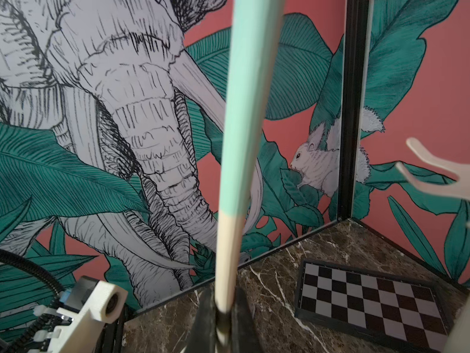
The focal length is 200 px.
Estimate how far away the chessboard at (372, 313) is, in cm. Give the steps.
Physical size ~ 12.9 cm
Edges: (367, 339), (380, 273)
Size in the image = sqrt((380 - 367)**2 + (339 - 273)**2) = 67 px
Distance from the camera = focal length * physical size / size in the image = 200 * 12.9 / 67 = 38.5 cm
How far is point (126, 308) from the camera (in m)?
0.549
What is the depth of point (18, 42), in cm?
30.0
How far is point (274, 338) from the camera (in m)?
0.404
